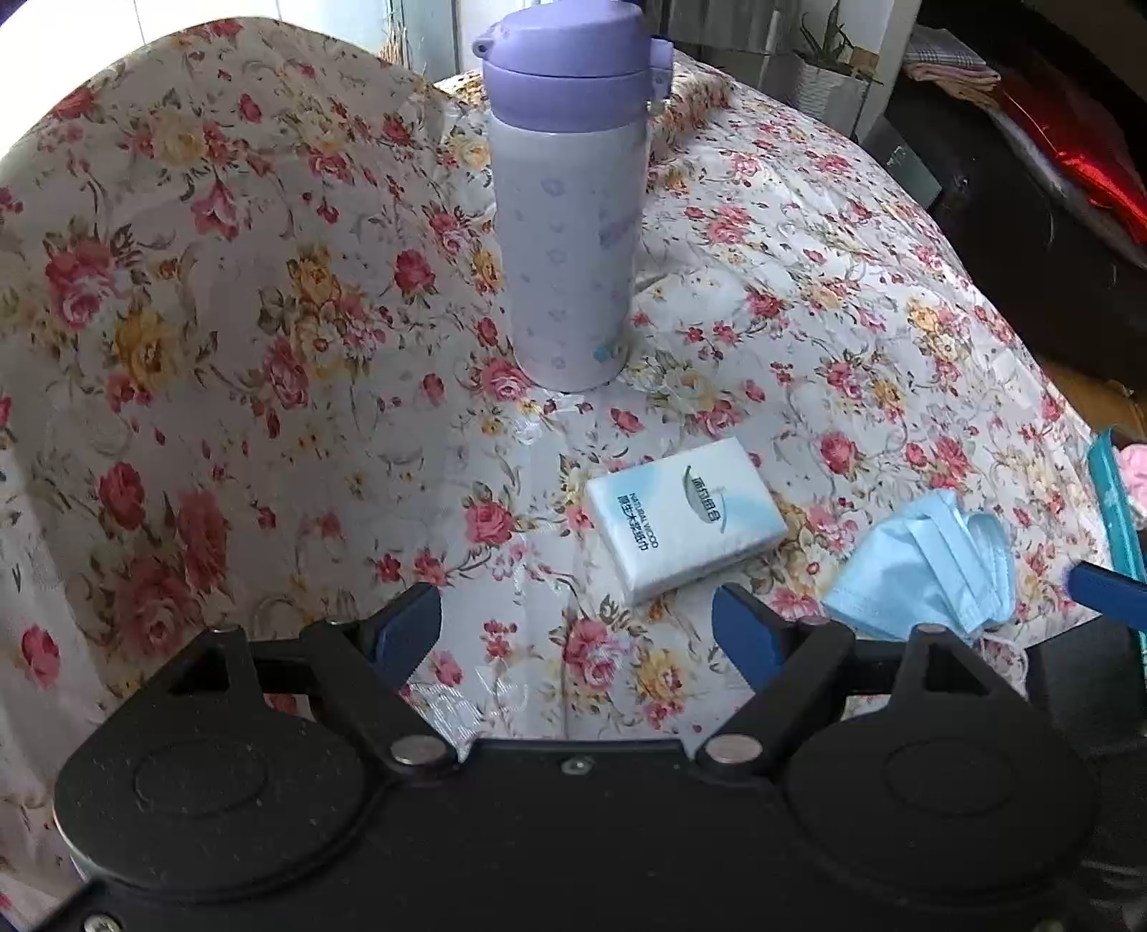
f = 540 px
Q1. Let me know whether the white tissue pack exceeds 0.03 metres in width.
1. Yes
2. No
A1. 1

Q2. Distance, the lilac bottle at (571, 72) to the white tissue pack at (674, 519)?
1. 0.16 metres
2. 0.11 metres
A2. 1

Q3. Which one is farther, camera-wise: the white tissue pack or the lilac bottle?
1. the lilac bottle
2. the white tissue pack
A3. 2

